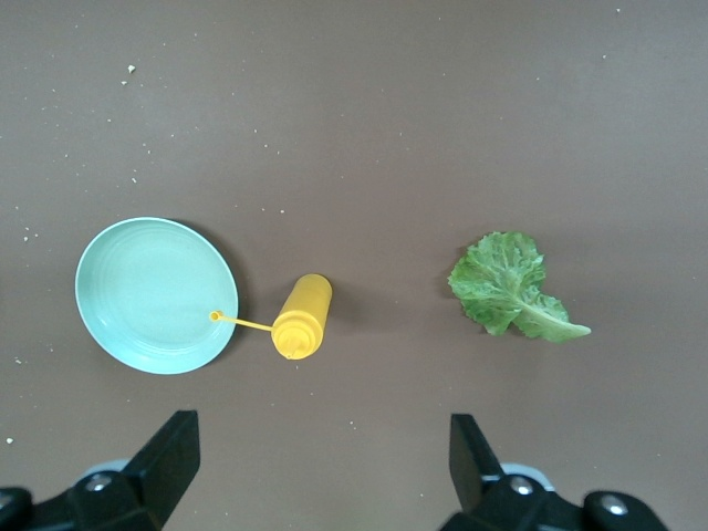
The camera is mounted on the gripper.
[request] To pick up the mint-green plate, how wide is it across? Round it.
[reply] roughly 20 cm
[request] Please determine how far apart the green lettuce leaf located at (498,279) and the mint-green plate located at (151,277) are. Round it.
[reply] roughly 42 cm
